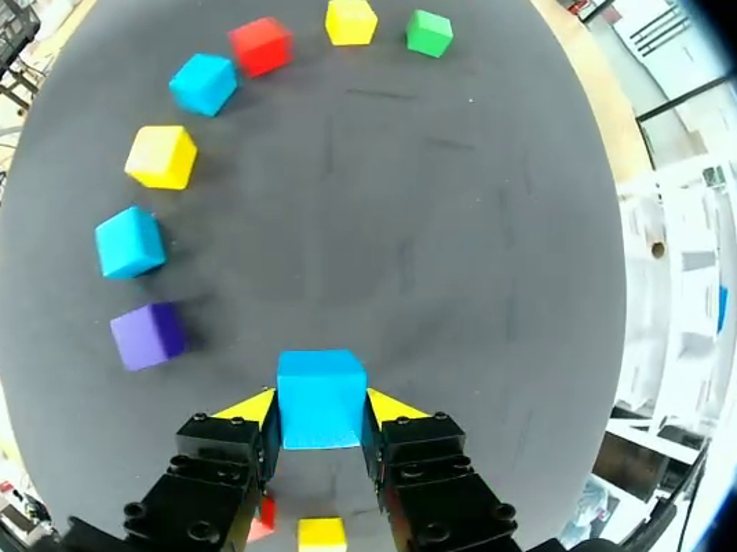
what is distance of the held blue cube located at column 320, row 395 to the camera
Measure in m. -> Depth: 0.086 meters.
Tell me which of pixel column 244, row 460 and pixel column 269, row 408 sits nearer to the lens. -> It's pixel column 244, row 460.
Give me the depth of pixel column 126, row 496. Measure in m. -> That's 0.118 meters.
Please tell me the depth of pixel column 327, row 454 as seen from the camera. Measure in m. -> Depth: 0.158 meters.
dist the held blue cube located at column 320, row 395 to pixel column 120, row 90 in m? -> About 0.271 meters apart.
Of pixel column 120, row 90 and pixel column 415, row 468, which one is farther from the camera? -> Pixel column 120, row 90, I'd say.
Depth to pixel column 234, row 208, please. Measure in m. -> Maybe 0.154 meters.
